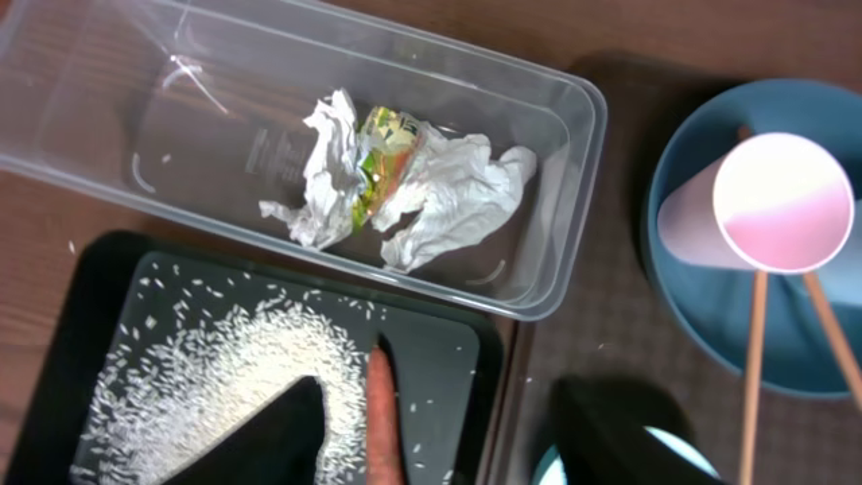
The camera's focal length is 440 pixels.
Quick one: fingertip distance to the orange carrot located at (381,435)?
Options: 407 millimeters | 818 millimeters | 203 millimeters
203 millimeters
